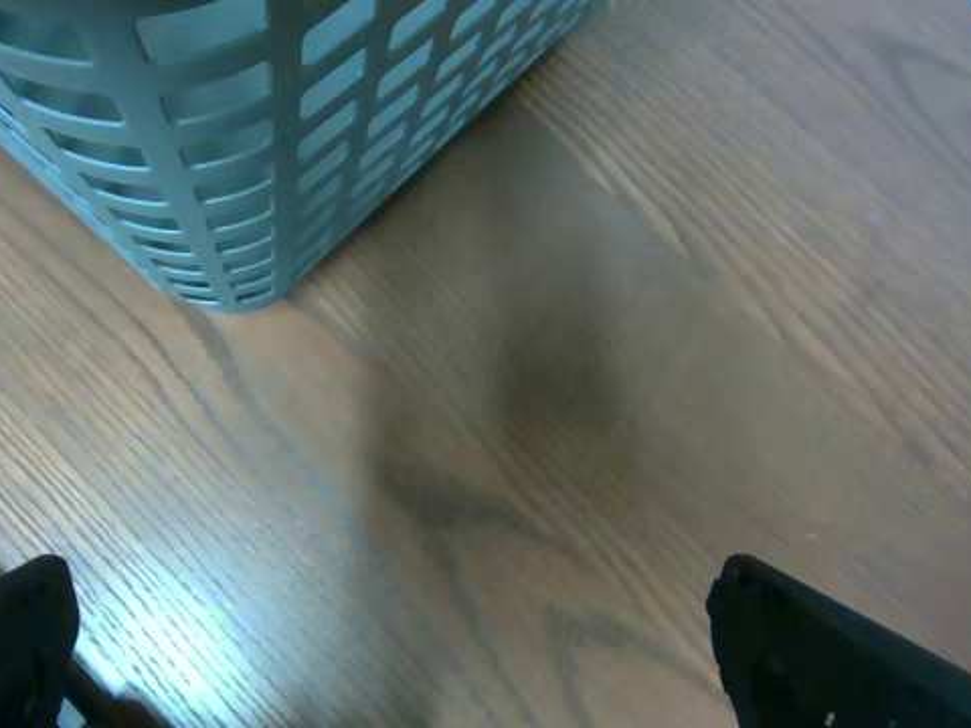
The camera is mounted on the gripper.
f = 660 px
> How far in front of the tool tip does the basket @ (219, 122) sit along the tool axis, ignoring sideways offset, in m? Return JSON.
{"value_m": 0.098}
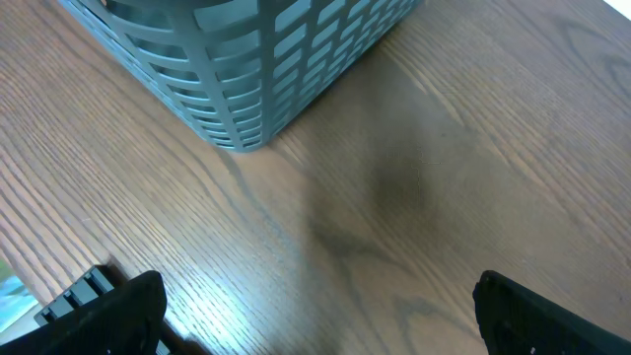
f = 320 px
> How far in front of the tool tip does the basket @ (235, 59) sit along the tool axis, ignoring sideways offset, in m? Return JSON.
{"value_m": 0.097}
